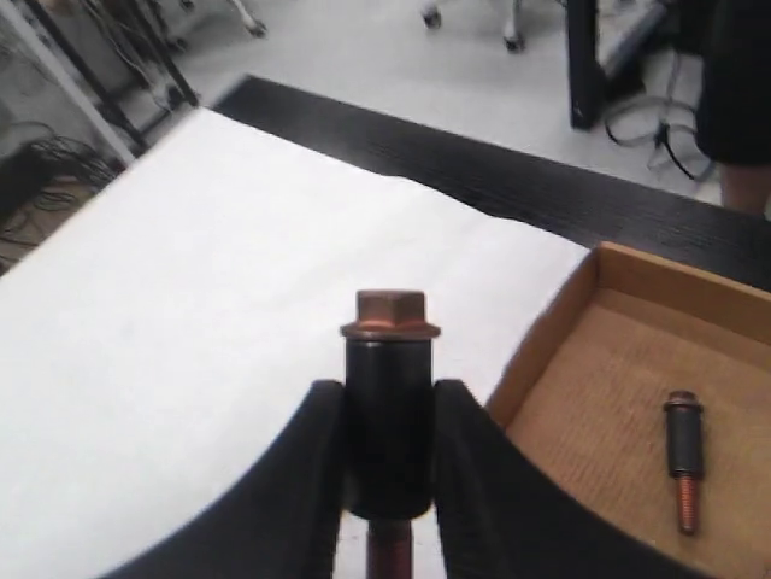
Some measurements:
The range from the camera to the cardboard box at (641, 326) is 385 millimetres.
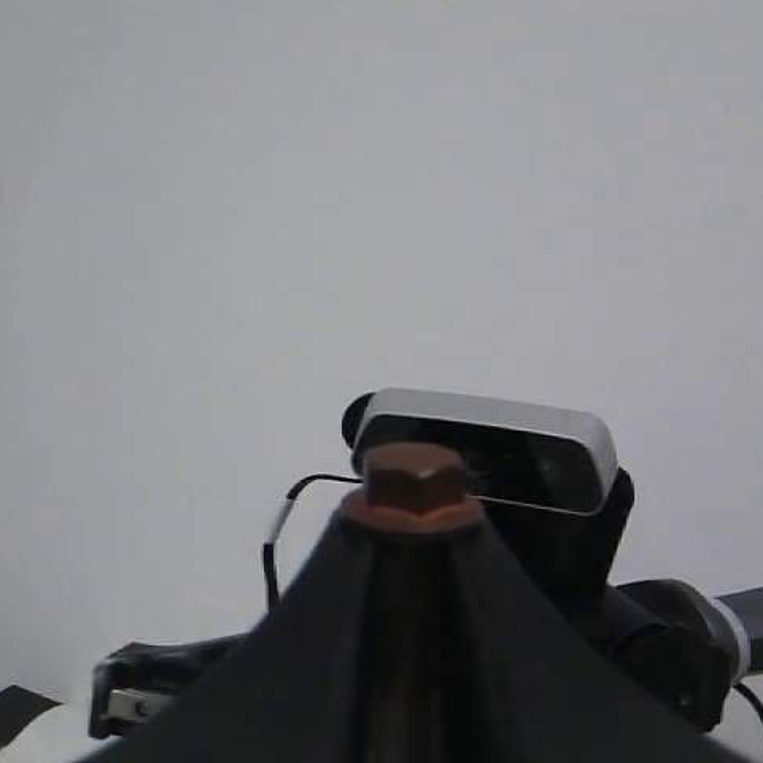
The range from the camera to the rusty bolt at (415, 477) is 106 millimetres.
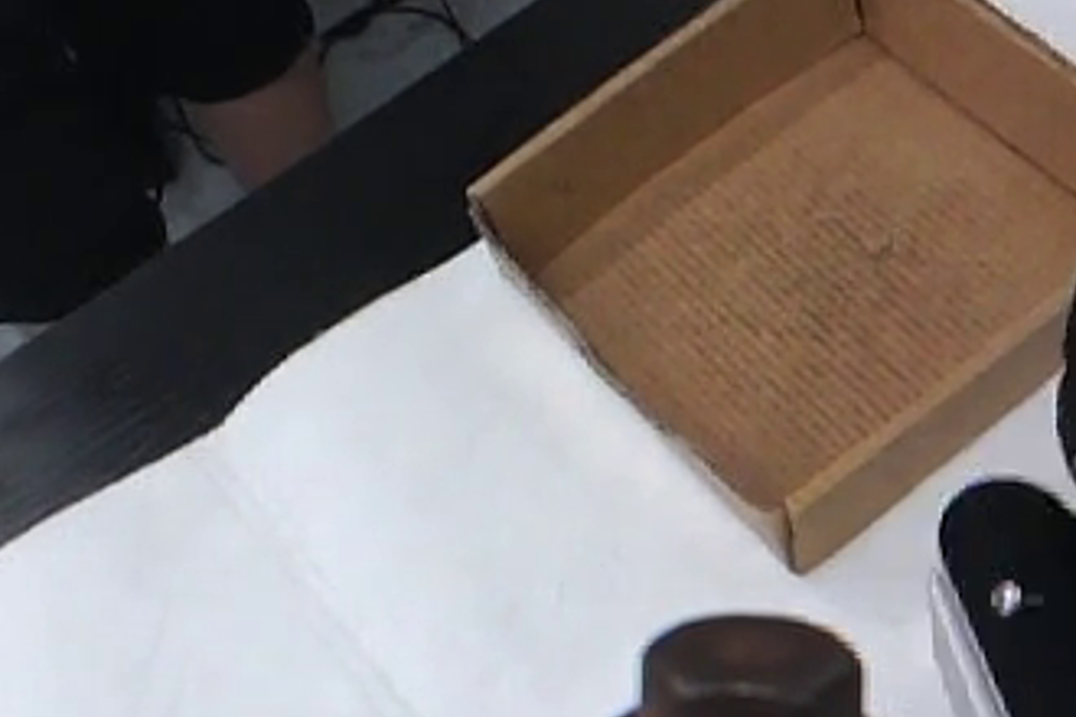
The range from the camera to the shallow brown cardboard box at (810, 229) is 507 millimetres.
